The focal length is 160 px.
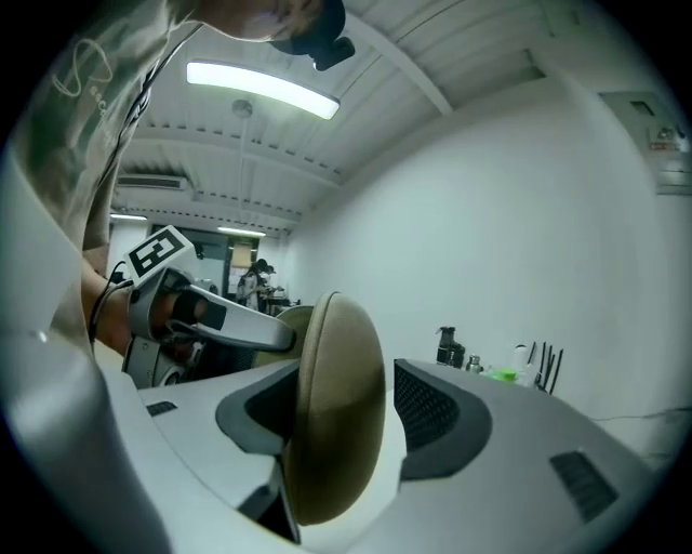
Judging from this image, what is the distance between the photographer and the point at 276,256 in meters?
4.67

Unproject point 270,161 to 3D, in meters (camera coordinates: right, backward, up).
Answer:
(-1.011, -1.688, 1.510)

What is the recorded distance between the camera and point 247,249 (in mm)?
4298

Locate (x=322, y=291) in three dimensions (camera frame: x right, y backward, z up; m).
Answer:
(-0.412, -2.408, -0.168)

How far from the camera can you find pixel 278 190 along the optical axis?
2667 mm

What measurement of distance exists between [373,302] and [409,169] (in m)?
1.27

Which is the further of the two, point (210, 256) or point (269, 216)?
point (210, 256)

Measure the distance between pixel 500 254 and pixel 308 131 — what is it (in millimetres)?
2127

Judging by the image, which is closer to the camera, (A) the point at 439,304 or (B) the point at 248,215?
(A) the point at 439,304

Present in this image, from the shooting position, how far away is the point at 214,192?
2469mm

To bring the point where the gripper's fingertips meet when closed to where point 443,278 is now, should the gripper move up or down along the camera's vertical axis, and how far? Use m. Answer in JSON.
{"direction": "up", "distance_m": 0.065}

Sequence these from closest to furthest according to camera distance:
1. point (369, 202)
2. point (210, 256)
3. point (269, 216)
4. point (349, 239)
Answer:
point (369, 202)
point (349, 239)
point (269, 216)
point (210, 256)

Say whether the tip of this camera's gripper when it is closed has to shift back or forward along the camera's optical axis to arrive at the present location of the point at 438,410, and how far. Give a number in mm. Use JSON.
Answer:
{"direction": "back", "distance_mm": 44}

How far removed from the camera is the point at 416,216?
3.885ft

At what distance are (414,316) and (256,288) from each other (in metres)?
2.36

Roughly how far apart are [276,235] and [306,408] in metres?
5.23

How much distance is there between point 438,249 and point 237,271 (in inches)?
199.32

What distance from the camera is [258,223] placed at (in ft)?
13.73

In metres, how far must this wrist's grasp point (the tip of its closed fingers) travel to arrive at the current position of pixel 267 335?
0.06

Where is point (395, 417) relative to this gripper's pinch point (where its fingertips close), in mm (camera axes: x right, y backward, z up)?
(160, -345, -414)

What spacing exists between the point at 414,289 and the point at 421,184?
85.0 centimetres

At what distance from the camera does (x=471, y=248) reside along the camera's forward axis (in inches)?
33.06

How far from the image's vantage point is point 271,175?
87.49 inches

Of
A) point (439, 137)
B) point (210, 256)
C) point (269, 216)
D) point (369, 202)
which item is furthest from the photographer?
point (210, 256)

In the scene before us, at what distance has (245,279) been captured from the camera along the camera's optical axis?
234.7cm

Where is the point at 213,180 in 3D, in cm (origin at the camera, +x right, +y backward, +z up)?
(-242.1, -211.3, 177.6)

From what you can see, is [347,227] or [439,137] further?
[347,227]
